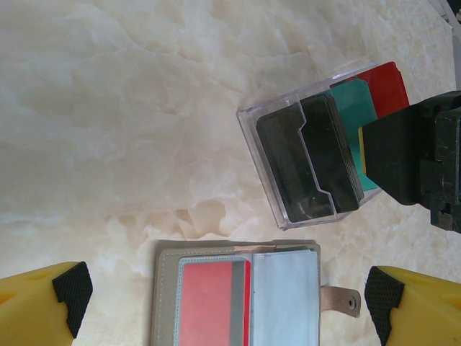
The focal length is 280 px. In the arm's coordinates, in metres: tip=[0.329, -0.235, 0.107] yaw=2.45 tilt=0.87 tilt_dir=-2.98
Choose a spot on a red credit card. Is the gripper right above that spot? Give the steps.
Red credit card: at (215, 287)
Going straight down, the gripper lands at: (130, 252)
Gap right in the image: about 0.054 m
Gap up in the image: about -0.025 m
Image right, in the arm's axes = (cos(yaw), sin(yaw)) = (cos(2.45), sin(2.45)) = (-0.770, 0.638)
Image up, in the arm's axes = (-sin(yaw), cos(yaw)) = (-0.638, -0.770)
Move = gap right * image right + gap up * image up = 0.054 * (-0.770, 0.638) + (-0.025) * (-0.638, -0.770) = (-0.026, 0.054) m
Target = tip + move = (0.329, -0.235) + (-0.026, 0.054) = (0.303, -0.181) m
Distance to move = sqrt((-0.026)^2 + 0.054^2) = 0.060 m
Lined up (within 0.02 m)? 0.060 >= 0.02, so no
